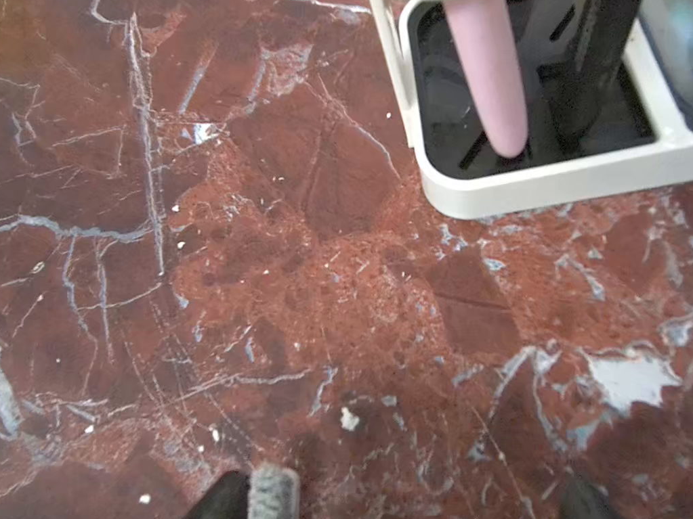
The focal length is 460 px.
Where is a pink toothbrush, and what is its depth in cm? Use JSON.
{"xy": [475, 12], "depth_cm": 8.7}
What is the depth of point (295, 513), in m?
0.12
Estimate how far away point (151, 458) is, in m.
0.14
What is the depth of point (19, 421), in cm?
15.3
